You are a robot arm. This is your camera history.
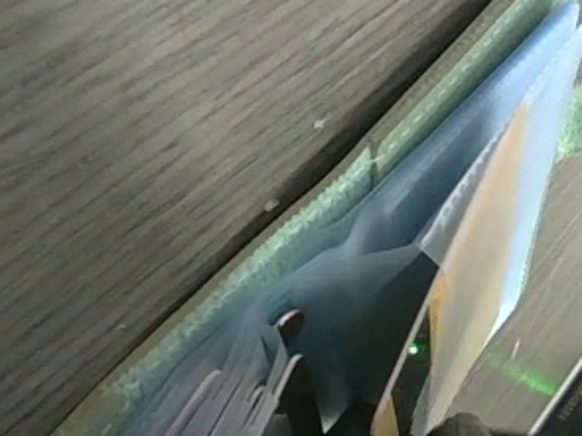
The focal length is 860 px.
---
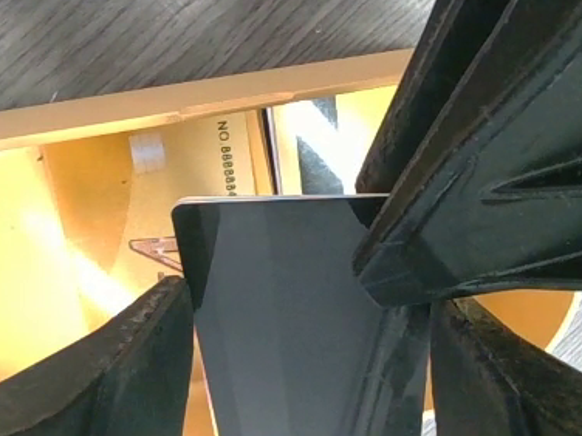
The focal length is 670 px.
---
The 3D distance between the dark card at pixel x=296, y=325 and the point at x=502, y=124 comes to 7.6 cm.
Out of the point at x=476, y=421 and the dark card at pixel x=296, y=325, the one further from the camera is the dark card at pixel x=296, y=325.
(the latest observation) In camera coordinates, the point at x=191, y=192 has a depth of 19.0 cm.
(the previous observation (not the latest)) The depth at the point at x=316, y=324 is 11.7 cm.
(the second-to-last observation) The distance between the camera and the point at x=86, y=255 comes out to 8.5 cm.
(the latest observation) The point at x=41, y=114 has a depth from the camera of 15.6 cm.
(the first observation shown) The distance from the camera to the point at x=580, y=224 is 25.1 cm.
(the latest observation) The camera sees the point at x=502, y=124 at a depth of 8.7 cm.
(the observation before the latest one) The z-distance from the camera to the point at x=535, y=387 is 31.0 cm.
